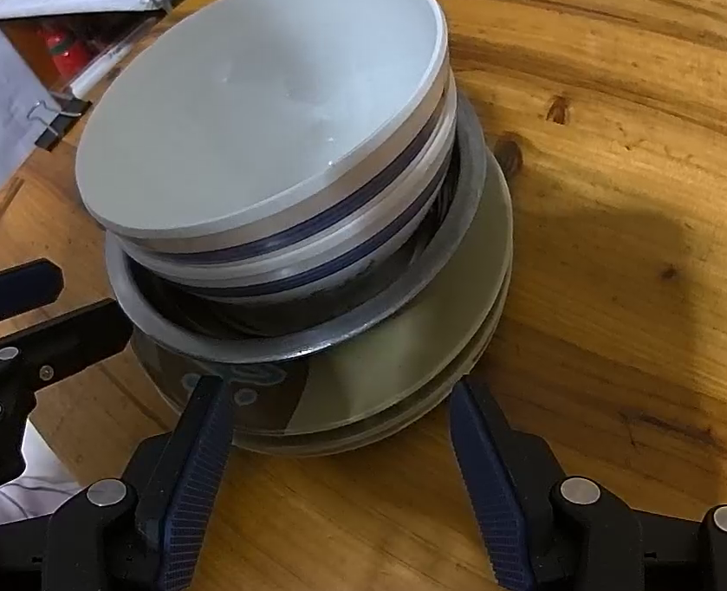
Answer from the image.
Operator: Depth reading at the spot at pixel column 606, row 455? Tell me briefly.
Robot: I'd estimate 155 millimetres.
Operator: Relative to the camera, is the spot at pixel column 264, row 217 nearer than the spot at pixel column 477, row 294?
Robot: Yes
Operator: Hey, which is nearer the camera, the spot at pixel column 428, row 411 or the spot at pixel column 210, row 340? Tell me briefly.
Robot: The spot at pixel column 210, row 340 is closer.
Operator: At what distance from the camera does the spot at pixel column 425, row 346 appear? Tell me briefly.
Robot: 154 millimetres from the camera.
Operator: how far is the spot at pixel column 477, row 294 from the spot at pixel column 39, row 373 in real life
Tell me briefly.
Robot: Roughly 132 millimetres.
